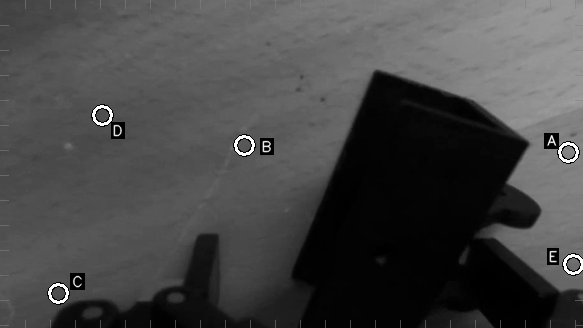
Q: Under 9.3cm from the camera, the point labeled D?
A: Nope
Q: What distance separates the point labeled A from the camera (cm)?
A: 14.9
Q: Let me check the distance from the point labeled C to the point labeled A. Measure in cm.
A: 18.0
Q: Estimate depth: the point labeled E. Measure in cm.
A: 16.3
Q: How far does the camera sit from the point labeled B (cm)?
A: 14.6
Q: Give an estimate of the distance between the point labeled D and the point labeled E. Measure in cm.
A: 16.2
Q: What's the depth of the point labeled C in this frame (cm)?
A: 16.8
